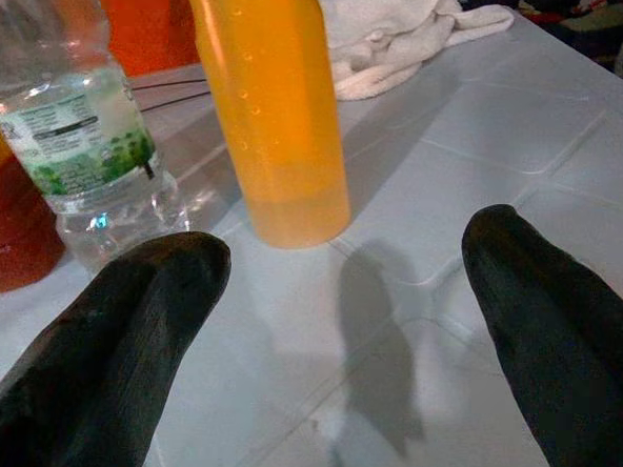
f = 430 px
Relative to the camera, is the surface at column 422, row 232 nearer than the squeeze bottle at column 270, row 113? (yes/no)
No
Check whether the surface at column 561, row 387 lies at a greater depth than the surface at column 449, row 89. (yes/no)
No
By how much does the camera's distance to the surface at column 400, row 178 exceed its distance to the surface at column 594, row 317? Report lengths in inches. Digits only.
7.0
What distance is the surface at column 73, row 189 from the camera at? Report lengths in inches. Digits only.
6.9
distance the squeeze bottle at column 270, row 113 and the surface at column 422, row 232
Report lengths in inches. Digits only.
3.4
Does the surface at column 237, row 9 lie beyond 13 inches of the camera? (yes/no)
No
